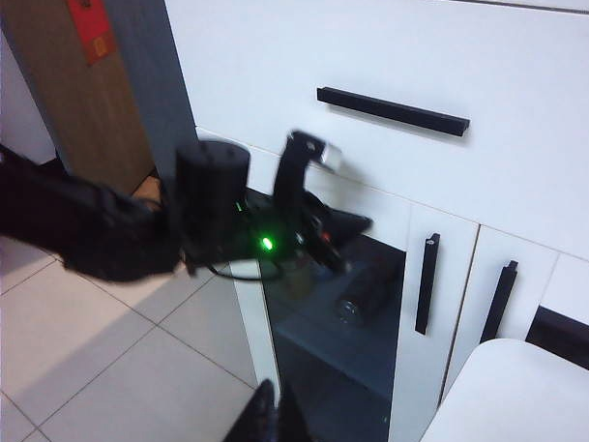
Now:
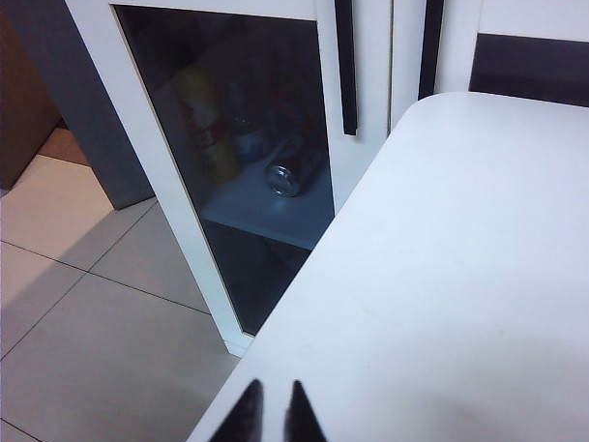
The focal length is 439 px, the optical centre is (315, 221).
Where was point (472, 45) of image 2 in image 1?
[533, 310]
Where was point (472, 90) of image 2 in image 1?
[529, 340]
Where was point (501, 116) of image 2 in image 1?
[551, 382]
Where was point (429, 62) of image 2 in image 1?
[496, 313]
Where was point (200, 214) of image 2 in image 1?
[274, 328]
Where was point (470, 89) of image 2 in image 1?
[527, 338]
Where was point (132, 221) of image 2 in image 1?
[202, 281]
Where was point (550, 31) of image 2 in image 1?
out of view
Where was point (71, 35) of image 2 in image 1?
[184, 128]
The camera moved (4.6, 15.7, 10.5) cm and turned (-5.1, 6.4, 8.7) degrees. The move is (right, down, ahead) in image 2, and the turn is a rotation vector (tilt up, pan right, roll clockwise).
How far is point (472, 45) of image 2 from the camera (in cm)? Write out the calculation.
Match in image 1: (533, 310)
Lens distortion: small
With the camera's turn undone = (533, 310) rotated by (5.1, -6.4, -8.7) degrees = (480, 239)
Parallax in y = 239 - 45 = 194 px
Pixels from centre = 239 - 221 = 18 px
Depth = (focal length * move down - pixels from centre * move ahead) / parallax = (439 * 15.7 - 18 * 10.5) / 194 = (6892.3 - 189) / 194 = 6703.3 / 194 = 34.6 cm
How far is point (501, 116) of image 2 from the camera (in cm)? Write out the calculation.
Match in image 1: (551, 382)
Lens distortion: small
With the camera's turn undone = (551, 382) rotated by (5.1, -6.4, -8.7) degrees = (503, 301)
Parallax in y = 301 - 116 = 185 px
Pixels from centre = 301 - 221 = 80 px
Depth = (focal length * move down - pixels from centre * move ahead) / parallax = (439 * 15.7 - 80 * 10.5) / 185 = (6892.3 - 840) / 185 = 6052.3 / 185 = 32.7 cm
